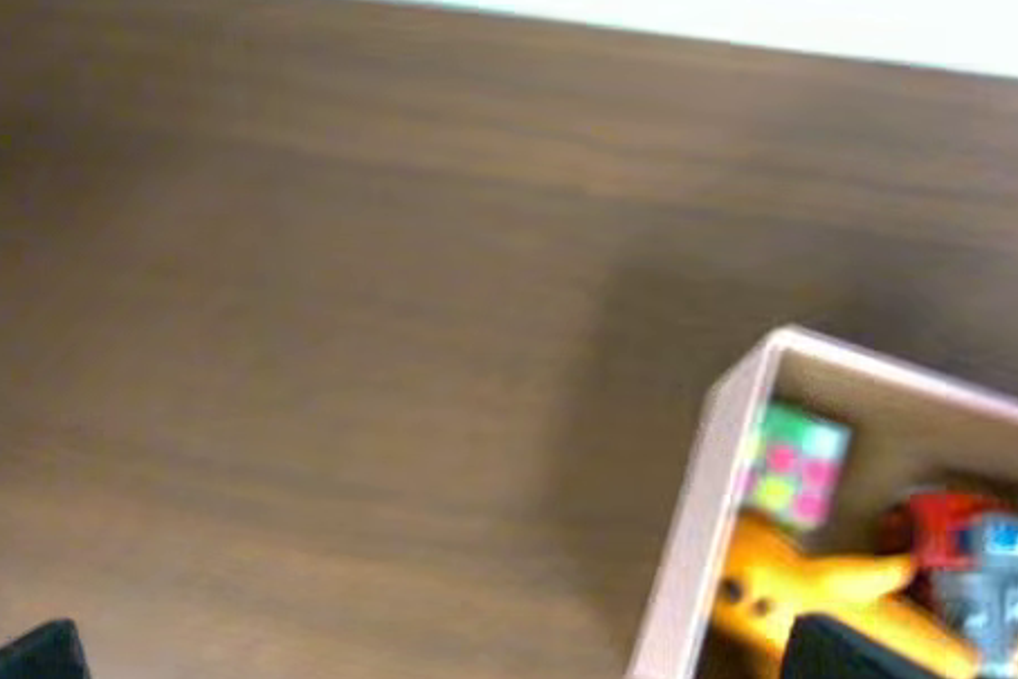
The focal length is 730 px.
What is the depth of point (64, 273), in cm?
50.1
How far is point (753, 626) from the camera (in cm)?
36.0
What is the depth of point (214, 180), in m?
0.519
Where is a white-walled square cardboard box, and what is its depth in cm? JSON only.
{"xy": [929, 421], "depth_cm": 38.8}
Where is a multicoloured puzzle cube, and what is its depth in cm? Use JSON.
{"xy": [798, 441], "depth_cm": 39.2}
